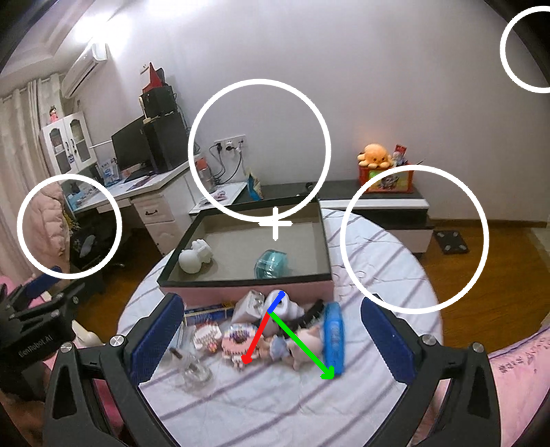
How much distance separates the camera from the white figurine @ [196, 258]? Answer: roughly 37.8 cm
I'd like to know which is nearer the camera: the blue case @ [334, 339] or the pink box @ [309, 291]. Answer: the blue case
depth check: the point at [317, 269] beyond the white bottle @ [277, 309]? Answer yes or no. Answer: yes
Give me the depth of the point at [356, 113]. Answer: roughly 106.7 cm
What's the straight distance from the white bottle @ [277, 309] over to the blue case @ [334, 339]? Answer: roughly 8.0 cm
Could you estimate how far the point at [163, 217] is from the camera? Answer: roughly 118.9 cm
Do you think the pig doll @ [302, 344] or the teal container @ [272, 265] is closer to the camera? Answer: the pig doll
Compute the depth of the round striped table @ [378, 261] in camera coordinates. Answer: roughly 32.5 cm
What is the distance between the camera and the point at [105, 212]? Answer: roughly 169.0 cm
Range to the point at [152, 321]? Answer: roughly 7.8 cm
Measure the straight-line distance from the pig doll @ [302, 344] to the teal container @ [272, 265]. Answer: roughly 12.9 cm
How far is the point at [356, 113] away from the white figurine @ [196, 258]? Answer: roughly 124.2 cm
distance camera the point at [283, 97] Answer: roughly 111.2 cm
